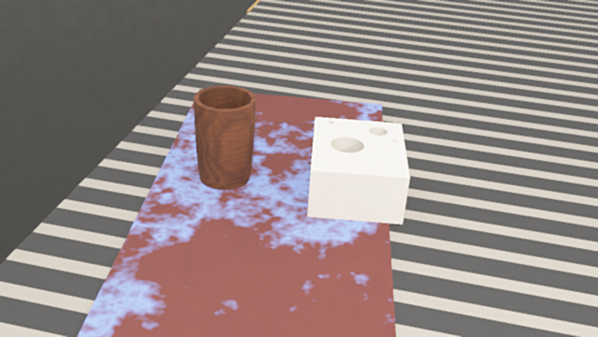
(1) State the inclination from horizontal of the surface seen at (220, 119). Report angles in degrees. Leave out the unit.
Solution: 90
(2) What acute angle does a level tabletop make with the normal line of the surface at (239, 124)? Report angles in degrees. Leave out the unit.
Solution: 1
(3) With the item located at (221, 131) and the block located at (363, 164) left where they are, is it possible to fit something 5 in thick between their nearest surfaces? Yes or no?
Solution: no
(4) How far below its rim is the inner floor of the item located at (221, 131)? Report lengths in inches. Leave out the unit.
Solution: 3
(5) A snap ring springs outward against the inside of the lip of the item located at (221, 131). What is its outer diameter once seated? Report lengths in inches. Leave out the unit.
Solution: 2
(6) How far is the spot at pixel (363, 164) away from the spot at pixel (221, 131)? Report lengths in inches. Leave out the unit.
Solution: 5
